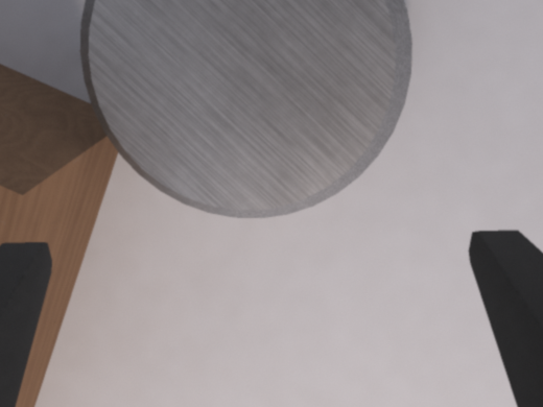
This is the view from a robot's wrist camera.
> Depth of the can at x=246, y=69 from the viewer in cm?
16.3
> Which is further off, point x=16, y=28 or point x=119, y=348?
point x=119, y=348
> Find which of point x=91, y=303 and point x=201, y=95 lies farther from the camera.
point x=91, y=303
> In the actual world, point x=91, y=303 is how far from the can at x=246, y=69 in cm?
11.7
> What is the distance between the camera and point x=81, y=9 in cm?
20.0
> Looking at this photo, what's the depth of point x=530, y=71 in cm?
18.7
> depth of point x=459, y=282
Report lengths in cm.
21.3
